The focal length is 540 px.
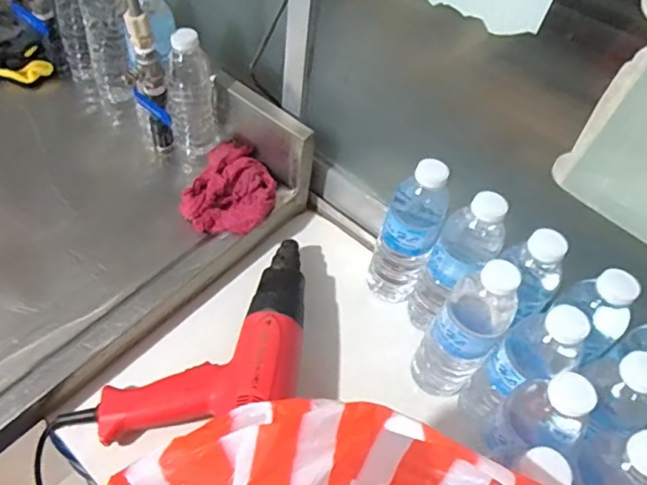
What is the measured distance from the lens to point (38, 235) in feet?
2.041

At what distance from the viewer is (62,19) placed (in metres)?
0.739

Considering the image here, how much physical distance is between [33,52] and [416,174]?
0.617 metres

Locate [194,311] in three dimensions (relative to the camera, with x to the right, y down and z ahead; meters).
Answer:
(-0.154, 0.083, 0.640)

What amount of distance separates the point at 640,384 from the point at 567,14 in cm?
44.7

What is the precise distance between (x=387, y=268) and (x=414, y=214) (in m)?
0.101

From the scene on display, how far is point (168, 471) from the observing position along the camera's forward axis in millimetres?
317

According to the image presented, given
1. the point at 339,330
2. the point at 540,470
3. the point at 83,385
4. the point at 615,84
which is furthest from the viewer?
the point at 339,330

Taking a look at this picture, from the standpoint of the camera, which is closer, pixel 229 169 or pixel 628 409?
pixel 628 409

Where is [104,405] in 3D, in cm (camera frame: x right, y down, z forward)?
(-22.1, 16.5, 53.4)

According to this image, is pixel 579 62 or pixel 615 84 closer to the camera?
pixel 615 84

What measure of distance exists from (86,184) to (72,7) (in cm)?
28.7

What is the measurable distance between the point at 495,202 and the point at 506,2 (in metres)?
0.172

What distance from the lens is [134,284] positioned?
2.001 feet

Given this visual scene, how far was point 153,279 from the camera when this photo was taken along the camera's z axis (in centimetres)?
61.5

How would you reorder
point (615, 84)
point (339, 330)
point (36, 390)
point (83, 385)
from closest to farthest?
point (615, 84) → point (36, 390) → point (83, 385) → point (339, 330)

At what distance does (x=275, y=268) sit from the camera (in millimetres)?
631

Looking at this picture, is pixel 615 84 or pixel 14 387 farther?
pixel 14 387

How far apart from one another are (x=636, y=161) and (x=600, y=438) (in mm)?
220

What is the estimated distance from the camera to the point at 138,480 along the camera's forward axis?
317 millimetres

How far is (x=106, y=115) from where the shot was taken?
81.4 cm

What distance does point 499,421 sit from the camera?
470mm

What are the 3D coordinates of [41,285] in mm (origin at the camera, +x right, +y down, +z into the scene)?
(-317, 48, 590)
